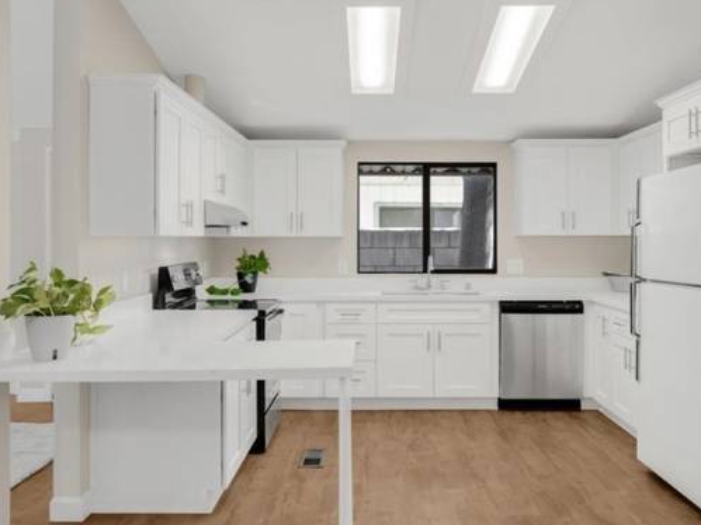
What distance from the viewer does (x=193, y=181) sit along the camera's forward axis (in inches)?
155

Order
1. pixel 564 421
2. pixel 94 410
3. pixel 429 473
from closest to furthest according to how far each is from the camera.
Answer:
1. pixel 94 410
2. pixel 429 473
3. pixel 564 421

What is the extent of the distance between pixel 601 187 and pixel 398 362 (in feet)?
7.79

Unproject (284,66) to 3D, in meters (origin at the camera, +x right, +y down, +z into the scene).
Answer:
(-0.48, -1.43, 4.53)

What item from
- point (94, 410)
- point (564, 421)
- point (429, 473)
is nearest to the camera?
point (94, 410)

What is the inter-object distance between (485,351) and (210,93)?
3.06 metres

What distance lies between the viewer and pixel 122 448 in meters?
3.27

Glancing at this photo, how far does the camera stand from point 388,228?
19.6 ft

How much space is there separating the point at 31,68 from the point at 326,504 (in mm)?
3862

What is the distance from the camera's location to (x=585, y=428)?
4.74 metres

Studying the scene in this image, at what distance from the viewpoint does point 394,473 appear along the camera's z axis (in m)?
3.83

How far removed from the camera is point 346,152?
5.92m

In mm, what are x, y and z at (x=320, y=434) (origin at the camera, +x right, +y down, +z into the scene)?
(-214, 1259, 4624)

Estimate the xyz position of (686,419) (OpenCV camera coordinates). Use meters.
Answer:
(1.77, 0.82, 3.28)

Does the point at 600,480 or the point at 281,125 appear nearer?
the point at 600,480

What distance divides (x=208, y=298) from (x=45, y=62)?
2.14 metres

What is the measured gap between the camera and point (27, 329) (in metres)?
2.48

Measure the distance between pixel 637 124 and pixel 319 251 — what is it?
3.04 metres

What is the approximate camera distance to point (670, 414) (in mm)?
3437

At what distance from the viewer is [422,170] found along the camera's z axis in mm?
5963

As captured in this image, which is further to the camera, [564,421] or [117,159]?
[564,421]

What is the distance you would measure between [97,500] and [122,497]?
0.42 feet
